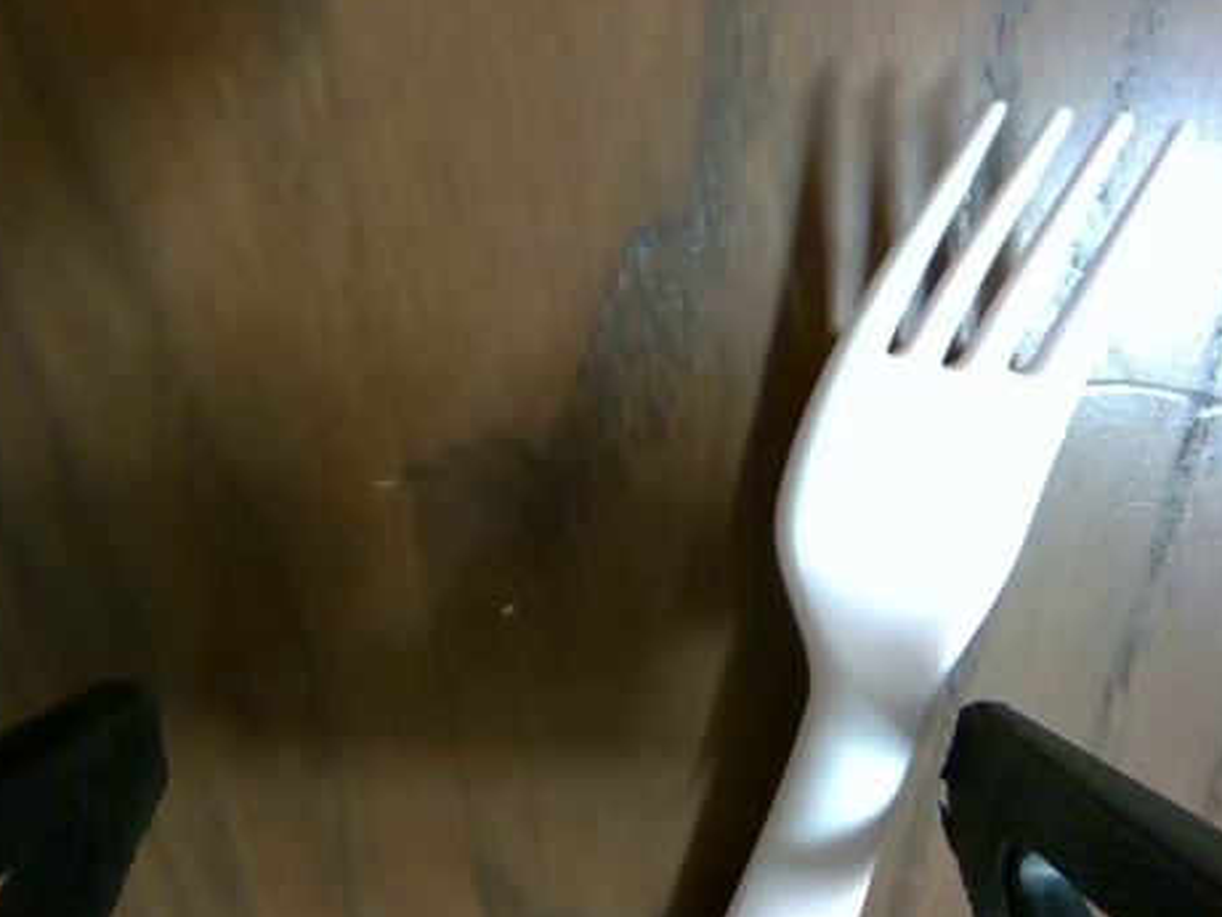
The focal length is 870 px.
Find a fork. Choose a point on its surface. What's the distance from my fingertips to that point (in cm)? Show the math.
Where the fingertips would meet: pixel (545, 762), depth ≈ 9.5 cm
Fork: pixel (931, 434), depth ≈ 8.3 cm
Forward = object depth - fingertip depth = 8.3 - 9.5 = -1.2 cm
Right of the fingertips ≈ 3.7 cm
Down from the fingertips ≈ -3.6 cm
Total distance = √(forward² + right² + down²) = √((-1.2)² + 3.7² + (-3.6)²) = 5.3 cm
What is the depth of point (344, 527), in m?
0.092
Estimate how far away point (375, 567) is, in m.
0.094
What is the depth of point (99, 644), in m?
0.098
